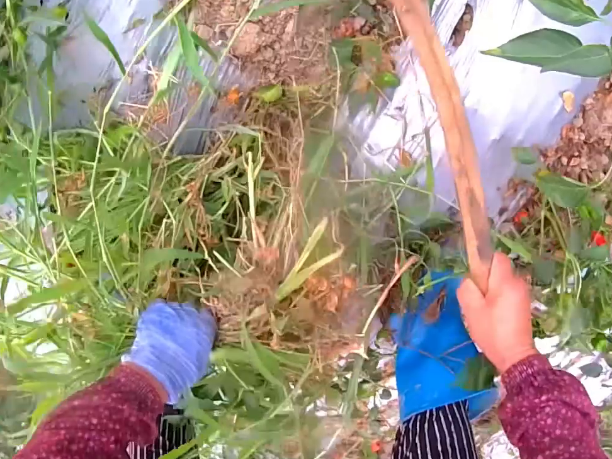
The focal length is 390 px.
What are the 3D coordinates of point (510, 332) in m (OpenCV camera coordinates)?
(0.196, 0.094, 0.324)

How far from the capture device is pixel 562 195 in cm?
26.6

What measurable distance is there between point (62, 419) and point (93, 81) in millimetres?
405

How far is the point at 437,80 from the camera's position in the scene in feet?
1.065

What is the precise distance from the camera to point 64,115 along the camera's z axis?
17.61 inches

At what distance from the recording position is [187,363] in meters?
0.372

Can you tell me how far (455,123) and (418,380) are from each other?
0.316 meters

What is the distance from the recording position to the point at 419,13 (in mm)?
309

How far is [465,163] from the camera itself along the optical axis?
0.343m

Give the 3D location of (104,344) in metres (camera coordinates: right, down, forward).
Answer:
(-0.231, 0.123, 0.383)

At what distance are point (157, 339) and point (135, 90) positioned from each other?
0.311 meters

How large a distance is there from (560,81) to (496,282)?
0.281m

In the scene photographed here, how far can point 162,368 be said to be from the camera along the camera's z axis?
35.6 cm

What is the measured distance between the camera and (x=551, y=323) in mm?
379

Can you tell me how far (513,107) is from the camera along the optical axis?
0.407 m

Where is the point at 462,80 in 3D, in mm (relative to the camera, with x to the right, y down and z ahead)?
(192, -193, 435)

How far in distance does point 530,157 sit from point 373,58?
24.1 centimetres

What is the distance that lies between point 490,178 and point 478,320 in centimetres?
21.9
